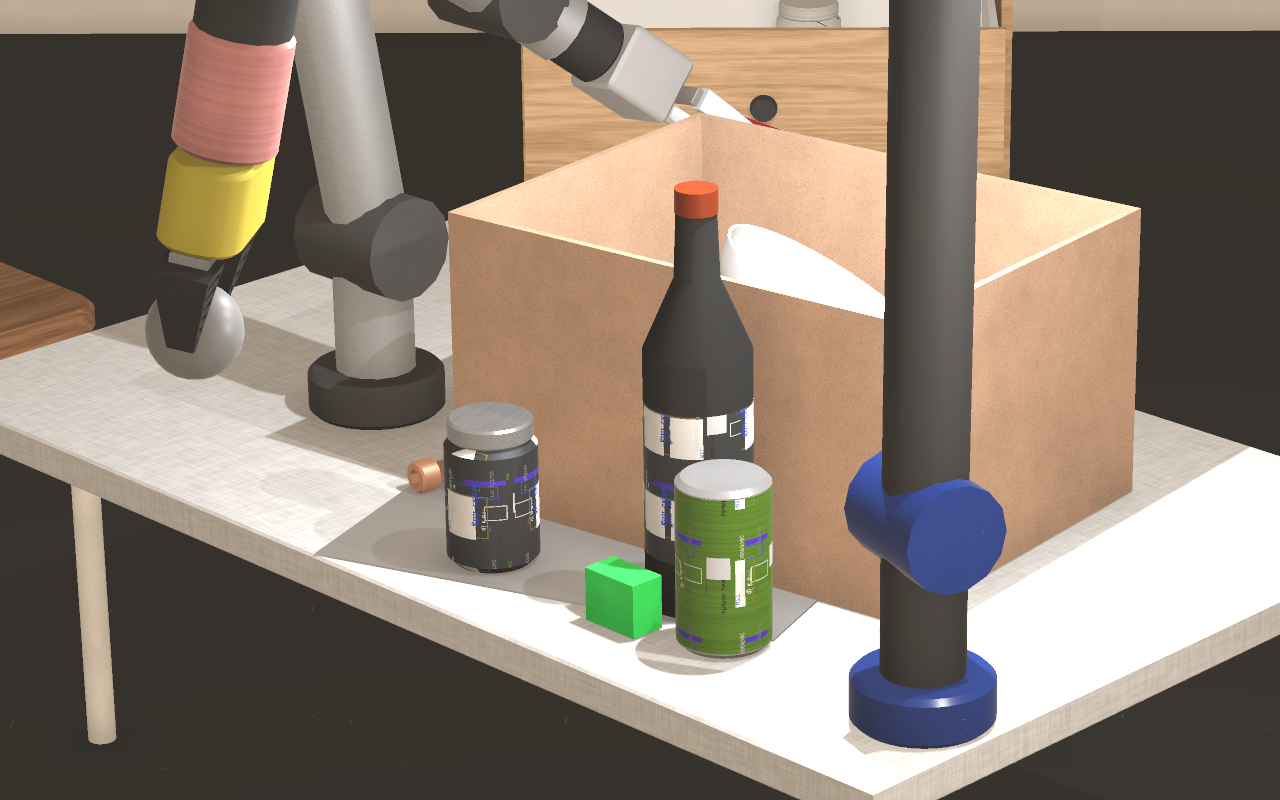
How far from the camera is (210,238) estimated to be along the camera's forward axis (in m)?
2.31

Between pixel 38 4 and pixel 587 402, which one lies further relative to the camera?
pixel 38 4

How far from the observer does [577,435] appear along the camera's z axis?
2.99 metres

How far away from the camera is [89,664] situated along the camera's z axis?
411.8 centimetres

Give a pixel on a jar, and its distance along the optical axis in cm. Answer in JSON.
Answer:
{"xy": [491, 487], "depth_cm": 291.5}

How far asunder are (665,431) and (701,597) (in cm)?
11.9

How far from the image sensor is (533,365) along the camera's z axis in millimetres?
2998

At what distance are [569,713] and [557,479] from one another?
3.975ft

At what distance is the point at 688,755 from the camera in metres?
4.11

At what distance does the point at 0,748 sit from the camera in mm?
4142

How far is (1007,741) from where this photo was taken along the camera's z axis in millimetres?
2704

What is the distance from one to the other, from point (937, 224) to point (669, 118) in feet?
3.21

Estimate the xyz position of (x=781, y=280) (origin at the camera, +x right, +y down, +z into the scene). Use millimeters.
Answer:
(107, -90, 3136)

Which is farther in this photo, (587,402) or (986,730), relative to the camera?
(587,402)

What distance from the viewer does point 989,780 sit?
404.6cm

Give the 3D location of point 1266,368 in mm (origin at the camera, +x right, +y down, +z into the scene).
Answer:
(767, -39, 5090)

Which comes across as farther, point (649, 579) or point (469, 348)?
point (469, 348)

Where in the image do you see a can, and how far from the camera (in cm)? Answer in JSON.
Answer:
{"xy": [723, 558], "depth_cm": 277.4}

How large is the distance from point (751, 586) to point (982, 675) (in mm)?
182
